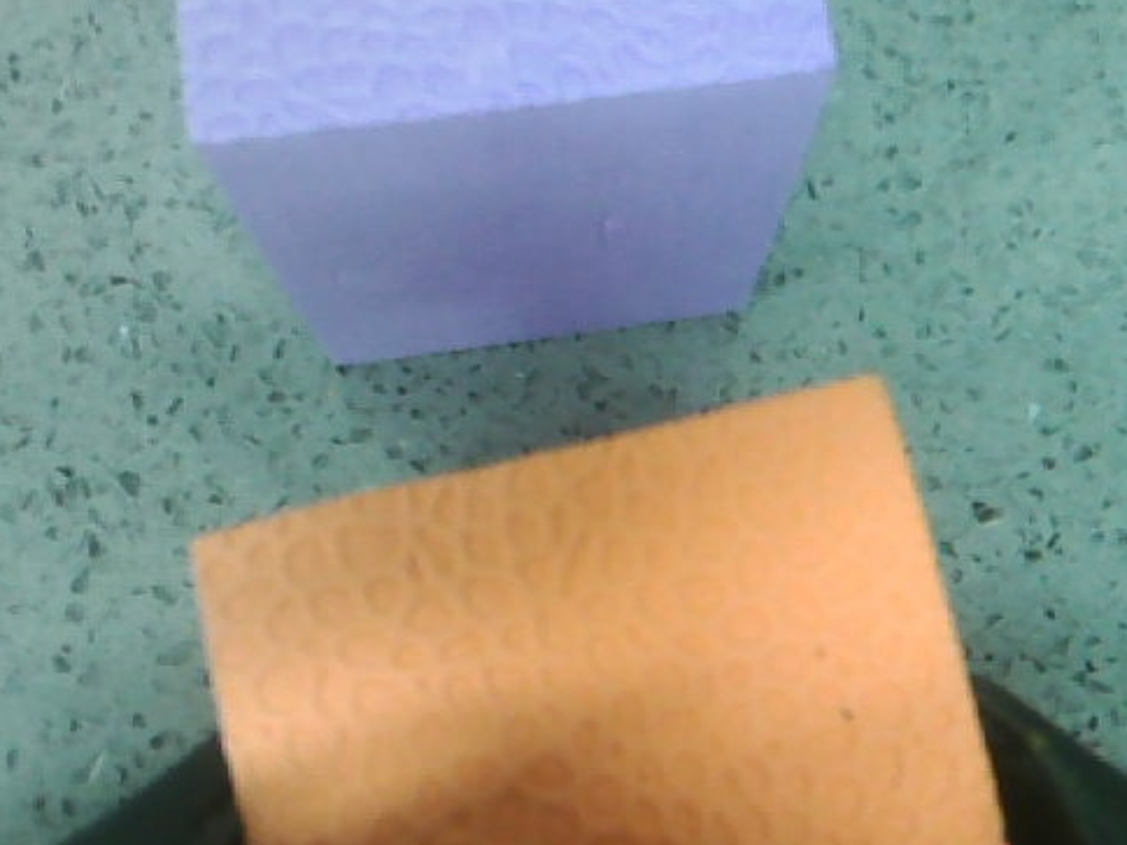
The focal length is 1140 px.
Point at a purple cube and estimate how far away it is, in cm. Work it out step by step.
Pixel: (464, 166)
Edges: (215, 174), (797, 174)
Apparent size = 797 - 215 = 582 px
Actual size ≈ 6.0 cm
Distance = focal length · actual size / apparent size = 1140 · 6.0 / 582 = 11.8 cm
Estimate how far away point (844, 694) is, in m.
0.089
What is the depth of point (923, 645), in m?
0.090
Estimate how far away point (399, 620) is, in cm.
8.9
